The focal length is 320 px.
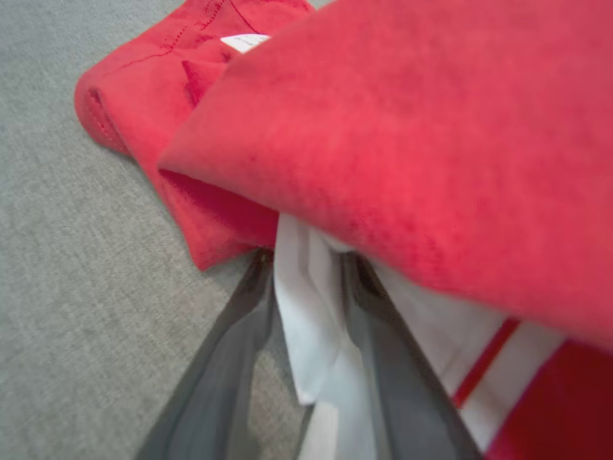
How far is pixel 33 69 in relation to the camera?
5.11 inches

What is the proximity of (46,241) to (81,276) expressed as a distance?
0.059 feet

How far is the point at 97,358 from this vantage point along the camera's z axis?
80 millimetres

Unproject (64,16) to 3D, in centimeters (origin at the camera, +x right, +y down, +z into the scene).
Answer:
(-12.6, -11.1, 15.2)

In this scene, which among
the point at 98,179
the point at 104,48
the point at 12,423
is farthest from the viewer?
the point at 104,48

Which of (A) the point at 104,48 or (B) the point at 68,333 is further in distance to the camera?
(A) the point at 104,48

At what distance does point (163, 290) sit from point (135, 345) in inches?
0.65

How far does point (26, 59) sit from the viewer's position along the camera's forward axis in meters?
0.133

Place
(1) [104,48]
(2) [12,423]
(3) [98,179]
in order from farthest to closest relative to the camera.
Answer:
(1) [104,48] → (3) [98,179] → (2) [12,423]

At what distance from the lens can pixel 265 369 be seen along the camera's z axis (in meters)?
0.087

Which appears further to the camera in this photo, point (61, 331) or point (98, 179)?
point (98, 179)

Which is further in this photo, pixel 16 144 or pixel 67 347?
pixel 16 144

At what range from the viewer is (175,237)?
101 millimetres

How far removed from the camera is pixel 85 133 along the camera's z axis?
0.383ft

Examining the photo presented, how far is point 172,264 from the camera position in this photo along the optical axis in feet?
0.314

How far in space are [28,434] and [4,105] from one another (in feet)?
0.405

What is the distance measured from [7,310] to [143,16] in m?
0.158

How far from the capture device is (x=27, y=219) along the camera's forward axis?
0.096m

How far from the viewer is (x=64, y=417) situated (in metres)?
0.072

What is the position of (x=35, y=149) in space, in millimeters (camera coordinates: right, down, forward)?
(-100, -30, 109)

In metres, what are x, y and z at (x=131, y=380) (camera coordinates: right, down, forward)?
(-0.045, 0.039, 0.078)
